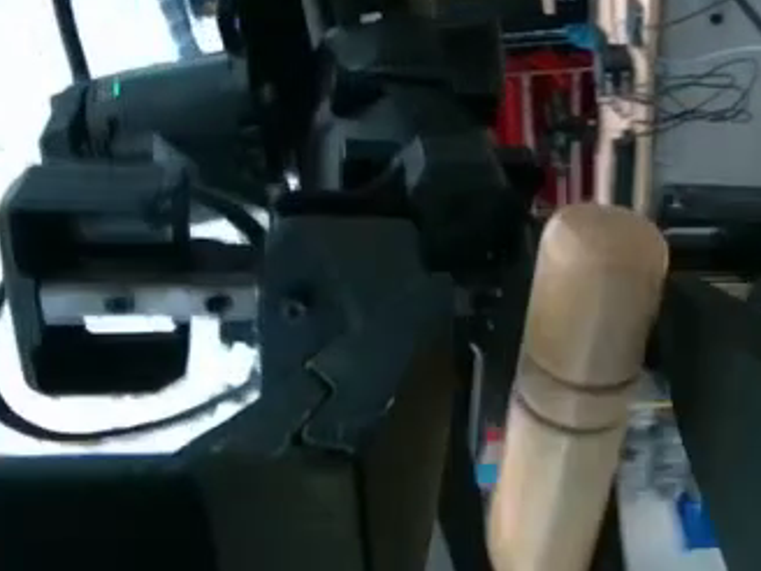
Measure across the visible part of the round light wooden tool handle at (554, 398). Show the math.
Actual span ≈ 1.5 cm
Edges: (516, 391), (625, 412)
Apparent span = √((625 − 516)² + (412 − 391)²) = 111 px
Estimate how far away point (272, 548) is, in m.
0.04
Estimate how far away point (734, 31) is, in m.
3.55
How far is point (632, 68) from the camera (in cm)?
216.6
